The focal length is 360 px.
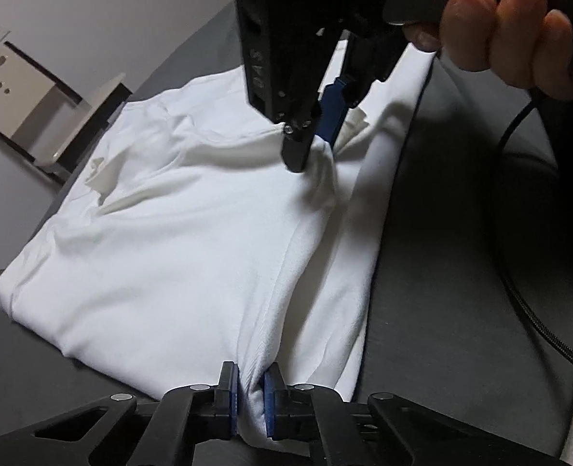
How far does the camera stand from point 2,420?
10.29 inches

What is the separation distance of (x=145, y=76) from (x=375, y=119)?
5.792 feet

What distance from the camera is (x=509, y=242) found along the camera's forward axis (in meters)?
0.159

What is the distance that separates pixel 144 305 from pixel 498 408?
8.16 inches

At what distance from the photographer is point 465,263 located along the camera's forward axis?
16.5cm

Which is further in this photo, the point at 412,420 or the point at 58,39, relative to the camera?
the point at 58,39

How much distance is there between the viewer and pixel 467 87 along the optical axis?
9.08 inches

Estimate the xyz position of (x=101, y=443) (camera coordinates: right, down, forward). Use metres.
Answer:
(-0.040, 0.044, 0.061)

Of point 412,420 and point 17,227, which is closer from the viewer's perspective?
point 412,420

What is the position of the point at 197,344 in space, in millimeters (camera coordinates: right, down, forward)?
(-47, 59, 184)

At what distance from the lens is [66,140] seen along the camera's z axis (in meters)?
1.056

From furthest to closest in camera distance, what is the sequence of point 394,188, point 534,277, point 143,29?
point 143,29 > point 394,188 > point 534,277

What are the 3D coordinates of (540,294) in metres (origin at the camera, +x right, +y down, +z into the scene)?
(0.120, 0.023, 0.138)

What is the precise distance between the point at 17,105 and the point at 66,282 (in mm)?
1391

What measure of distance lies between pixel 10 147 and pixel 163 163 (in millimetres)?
1443

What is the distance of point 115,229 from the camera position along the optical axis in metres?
0.267

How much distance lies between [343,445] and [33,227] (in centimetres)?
174.0

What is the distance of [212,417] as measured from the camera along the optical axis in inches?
3.51

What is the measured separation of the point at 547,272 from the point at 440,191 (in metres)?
0.076

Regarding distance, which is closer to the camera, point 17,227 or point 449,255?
point 449,255

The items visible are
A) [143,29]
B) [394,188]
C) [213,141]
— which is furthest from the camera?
[143,29]

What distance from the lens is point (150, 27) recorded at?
1.593 metres

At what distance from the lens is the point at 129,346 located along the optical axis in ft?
0.658
